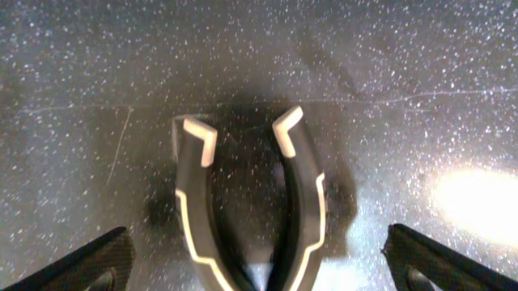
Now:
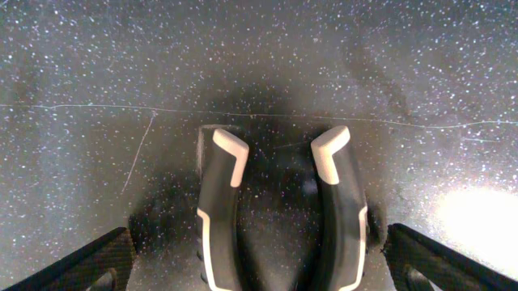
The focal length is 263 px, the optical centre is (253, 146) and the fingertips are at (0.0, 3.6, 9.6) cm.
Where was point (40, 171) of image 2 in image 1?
[31, 170]
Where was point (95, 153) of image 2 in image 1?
[79, 149]
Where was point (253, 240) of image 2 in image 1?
[230, 215]
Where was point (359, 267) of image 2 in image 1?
[321, 227]
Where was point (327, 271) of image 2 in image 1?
[295, 235]
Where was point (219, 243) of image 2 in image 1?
[197, 218]
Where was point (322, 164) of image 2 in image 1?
[281, 141]
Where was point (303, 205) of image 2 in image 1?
[271, 181]
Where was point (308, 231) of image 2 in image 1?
[279, 204]
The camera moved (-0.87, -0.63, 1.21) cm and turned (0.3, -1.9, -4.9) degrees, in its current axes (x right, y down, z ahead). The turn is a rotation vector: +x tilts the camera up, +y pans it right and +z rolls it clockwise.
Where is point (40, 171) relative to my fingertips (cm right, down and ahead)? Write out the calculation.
Same point in image 1: (31, 170)
Lens distortion: small
With the camera's turn undone = (31, 170) rotated by (-0.3, 1.9, 4.9) degrees = (44, 153)
Shift in y = 153 − 171 = -18 px
Pixels from centre = 153 − 146 = 7 px
Depth = (focal length × move down − pixels from centre × move ahead) ÷ shift = (263 × (-0.63) − 7 × 1.21) ÷ (-18) = (-165.69 − 8.47) ÷ (-18) = -174.16 ÷ (-18) = 9.7 cm
Right of the camera = (x − centre x) × depth ÷ focal length = (40 − 253) × 9.7 ÷ 263 = -7.9 cm
Down from the camera = (y − centre y) × depth ÷ focal length = (171 − 146) × 9.7 ÷ 263 = 0.9 cm
From the fingertips = (right, down, depth) − fingertips = (-7.9, 0.9, 9.7) − (0.0, 3.6, 9.6) = (-7.9, -2.7, 0.1) cm
Would the fingertips close on that exact spot? no
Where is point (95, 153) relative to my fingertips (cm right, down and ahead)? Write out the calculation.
Same point in image 1: (79, 149)
Lens distortion: small
With the camera's turn undone = (79, 149) rotated by (-0.3, 1.9, 4.9) degrees = (92, 136)
Shift in y = 136 − 153 = -17 px
Pixels from centre = 136 − 146 = -10 px
Depth = (focal length × move down − pixels from centre × move ahead) ÷ shift = (263 × (-0.63) − (-10) × 1.21) ÷ (-17) = (-165.69 − (-12.1)) ÷ (-17) = -153.59 ÷ (-17) = 9.0 cm
Right of the camera = (x − centre x) × depth ÷ focal length = (95 − 253) × 9.0 ÷ 263 = -5.4 cm
Down from the camera = (y − centre y) × depth ÷ focal length = (153 − 146) × 9.0 ÷ 263 = 0.2 cm
From the fingertips = (right, down, depth) − fingertips = (-5.4, 0.2, 9.0) − (0.0, 3.6, 9.6) = (-5.4, -3.4, -0.6) cm
Would the fingertips close on that exact spot? no
